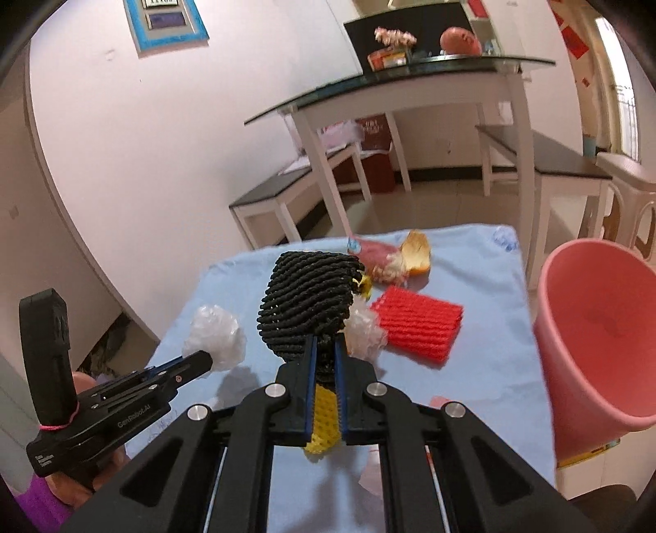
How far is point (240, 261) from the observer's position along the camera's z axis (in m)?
0.440

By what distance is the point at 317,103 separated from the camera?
22.30 inches

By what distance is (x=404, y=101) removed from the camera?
48.1 centimetres

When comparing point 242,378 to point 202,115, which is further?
point 202,115

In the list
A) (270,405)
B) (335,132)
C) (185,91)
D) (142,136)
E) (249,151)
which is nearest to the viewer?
(270,405)

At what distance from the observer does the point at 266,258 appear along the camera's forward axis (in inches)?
16.40

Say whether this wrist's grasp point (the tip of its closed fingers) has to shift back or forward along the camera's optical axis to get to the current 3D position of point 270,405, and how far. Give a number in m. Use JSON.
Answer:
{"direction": "back", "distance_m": 0.058}

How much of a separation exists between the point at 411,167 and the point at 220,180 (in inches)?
52.12

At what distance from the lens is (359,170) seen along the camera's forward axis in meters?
1.582

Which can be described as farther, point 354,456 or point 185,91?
point 185,91

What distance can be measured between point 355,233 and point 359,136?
652 millimetres

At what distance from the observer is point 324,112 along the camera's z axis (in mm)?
585

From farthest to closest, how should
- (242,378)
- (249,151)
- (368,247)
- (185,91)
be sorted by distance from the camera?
1. (249,151)
2. (185,91)
3. (368,247)
4. (242,378)

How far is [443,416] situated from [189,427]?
3.03 inches

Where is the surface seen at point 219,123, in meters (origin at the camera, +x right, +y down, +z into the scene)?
(-0.517, -0.746, 0.970)

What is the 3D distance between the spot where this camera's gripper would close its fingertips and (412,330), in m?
0.105

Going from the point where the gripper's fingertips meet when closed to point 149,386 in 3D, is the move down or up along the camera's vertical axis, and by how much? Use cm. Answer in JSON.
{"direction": "down", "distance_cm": 3.3}

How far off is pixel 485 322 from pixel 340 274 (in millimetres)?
158

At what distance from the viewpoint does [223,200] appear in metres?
1.067

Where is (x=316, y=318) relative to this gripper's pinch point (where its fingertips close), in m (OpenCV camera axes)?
(-0.006, -0.016, 0.002)

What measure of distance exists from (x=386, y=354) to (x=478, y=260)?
0.153 meters

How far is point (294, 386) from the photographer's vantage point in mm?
83

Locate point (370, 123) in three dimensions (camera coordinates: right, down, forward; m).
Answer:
(0.289, -1.027, 1.432)

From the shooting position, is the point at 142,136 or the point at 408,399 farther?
the point at 142,136

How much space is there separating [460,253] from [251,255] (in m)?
0.340

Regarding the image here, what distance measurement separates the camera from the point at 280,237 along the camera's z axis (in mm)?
1398

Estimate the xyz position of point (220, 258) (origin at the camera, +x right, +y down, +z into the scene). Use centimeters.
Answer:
(-48.3, -9.3, 107.8)
